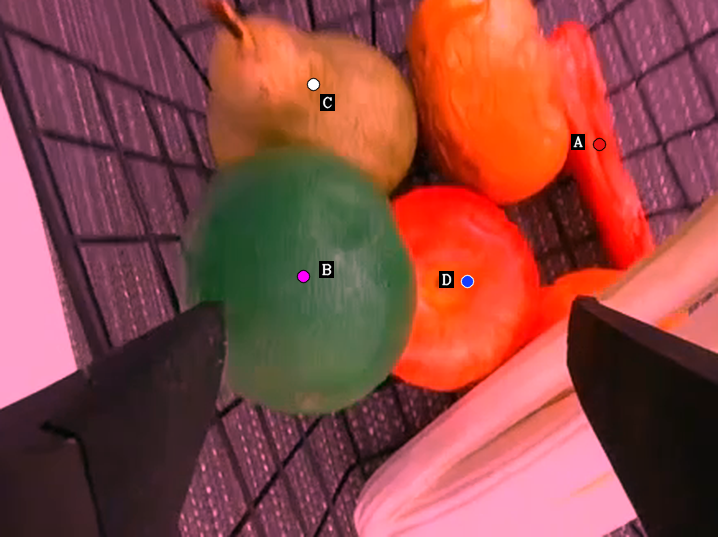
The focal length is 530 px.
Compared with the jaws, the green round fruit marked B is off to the left.
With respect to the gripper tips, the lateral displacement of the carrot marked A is 0.088 metres right.
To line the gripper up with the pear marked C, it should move 0.024 metres left and 0.042 metres up.
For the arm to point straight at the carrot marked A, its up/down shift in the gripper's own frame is 0.016 metres up.
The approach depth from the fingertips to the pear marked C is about 0.077 metres.
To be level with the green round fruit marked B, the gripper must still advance 0.016 metres.
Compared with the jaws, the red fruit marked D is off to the right.
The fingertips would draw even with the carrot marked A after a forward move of 0.120 metres.
